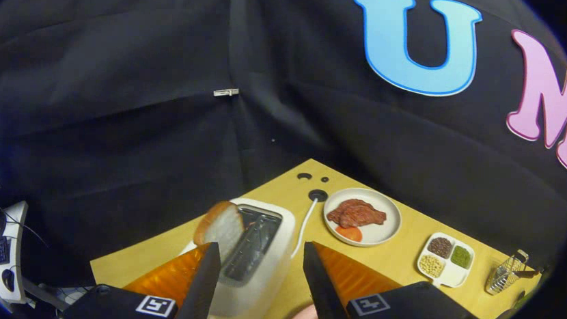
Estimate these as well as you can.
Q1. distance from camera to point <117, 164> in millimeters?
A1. 632 mm

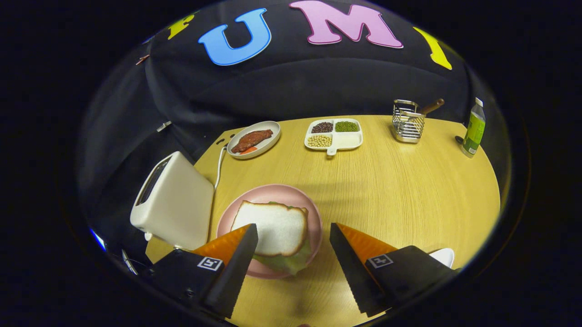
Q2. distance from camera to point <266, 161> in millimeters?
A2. 413 mm

